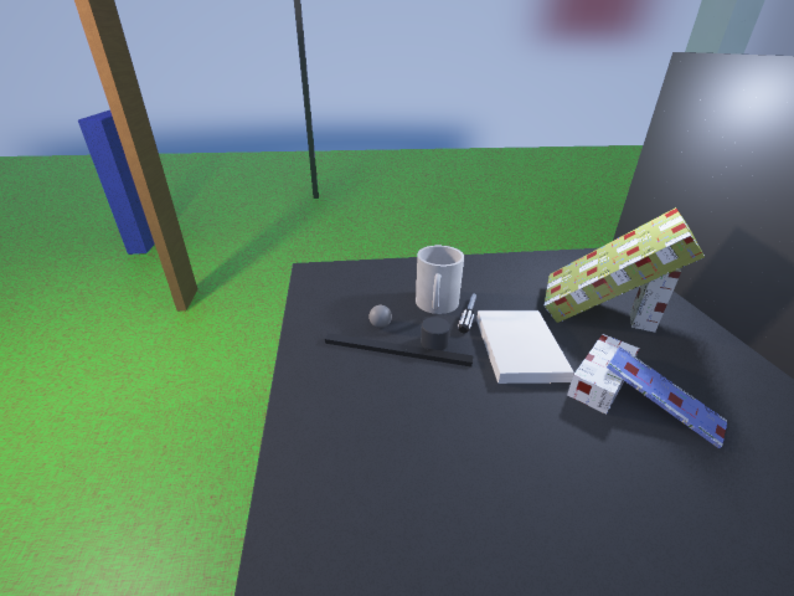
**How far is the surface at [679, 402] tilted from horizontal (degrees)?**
17

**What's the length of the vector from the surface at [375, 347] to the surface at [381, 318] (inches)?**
2.2

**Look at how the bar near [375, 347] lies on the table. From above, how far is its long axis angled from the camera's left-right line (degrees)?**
13

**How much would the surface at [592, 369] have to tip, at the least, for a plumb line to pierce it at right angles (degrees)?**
0

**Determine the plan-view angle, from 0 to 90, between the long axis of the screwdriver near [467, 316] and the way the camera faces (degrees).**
18

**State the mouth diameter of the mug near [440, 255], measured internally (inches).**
3.0

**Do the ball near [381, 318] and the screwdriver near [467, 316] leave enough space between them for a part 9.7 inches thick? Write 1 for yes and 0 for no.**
0

